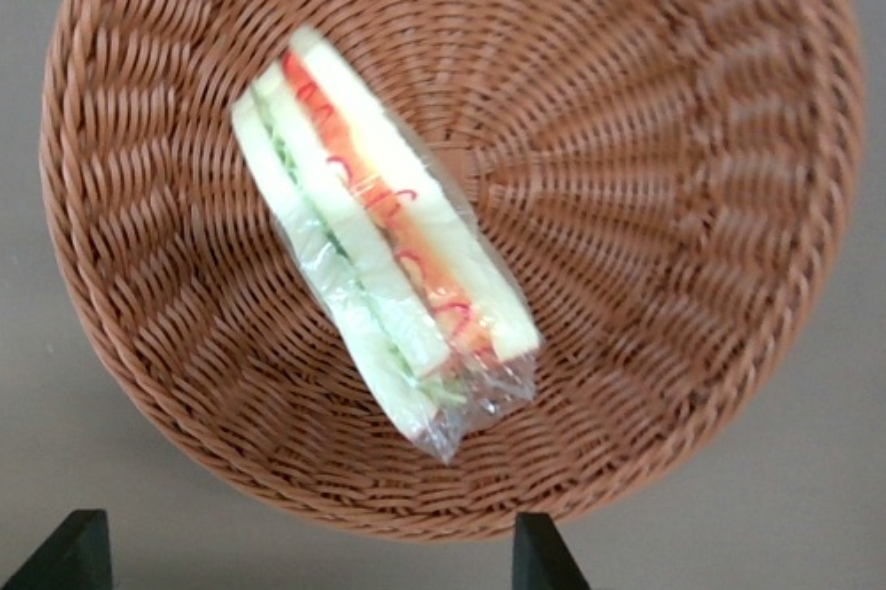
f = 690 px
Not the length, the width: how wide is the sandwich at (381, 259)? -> 2.1 in
